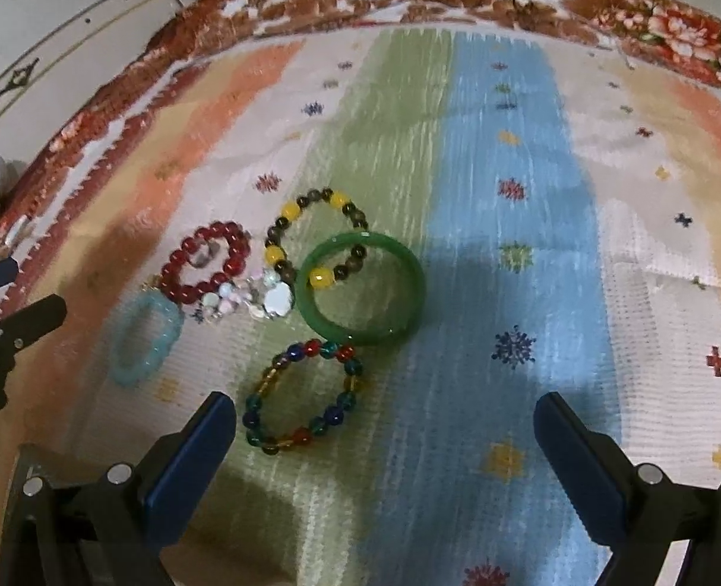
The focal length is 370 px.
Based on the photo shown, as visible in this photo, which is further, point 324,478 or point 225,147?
point 225,147

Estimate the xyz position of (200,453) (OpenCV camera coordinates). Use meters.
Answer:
(-0.043, 0.042, 0.083)

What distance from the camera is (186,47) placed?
59.6 cm

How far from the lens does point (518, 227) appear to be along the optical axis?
0.22 meters

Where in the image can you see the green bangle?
(361, 286)

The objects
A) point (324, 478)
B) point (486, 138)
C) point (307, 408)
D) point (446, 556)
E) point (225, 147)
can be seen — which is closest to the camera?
point (446, 556)

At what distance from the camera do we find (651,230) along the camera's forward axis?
0.636 ft

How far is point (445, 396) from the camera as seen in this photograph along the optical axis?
170 mm

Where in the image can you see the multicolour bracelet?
(305, 396)

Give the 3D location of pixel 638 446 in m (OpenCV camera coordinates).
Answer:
(0.136, 0.077, 0.130)

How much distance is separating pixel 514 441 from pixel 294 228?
0.19 m

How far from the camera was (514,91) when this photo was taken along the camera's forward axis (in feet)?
1.02

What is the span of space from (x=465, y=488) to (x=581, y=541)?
0.206 ft

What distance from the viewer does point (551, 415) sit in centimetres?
9.4

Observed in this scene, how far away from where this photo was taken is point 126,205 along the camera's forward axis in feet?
1.04

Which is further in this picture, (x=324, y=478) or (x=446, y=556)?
(x=324, y=478)

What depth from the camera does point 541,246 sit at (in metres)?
0.20

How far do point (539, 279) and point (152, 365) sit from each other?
24.7 centimetres

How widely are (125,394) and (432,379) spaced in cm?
19.5
